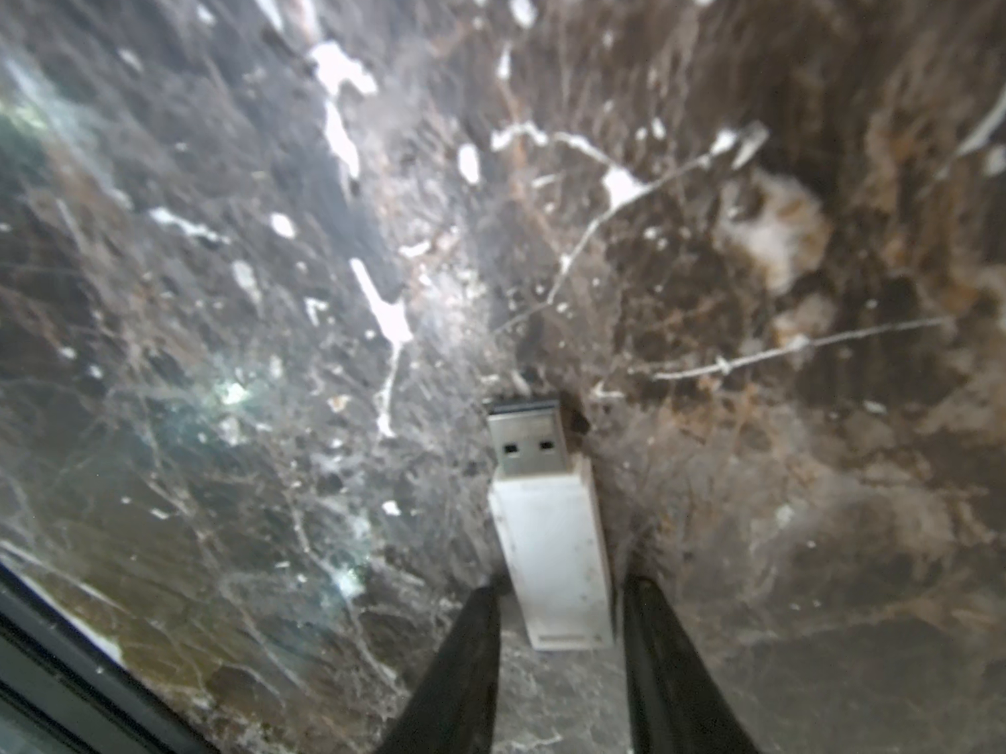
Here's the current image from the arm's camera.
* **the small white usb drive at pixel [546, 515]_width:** 1.9cm
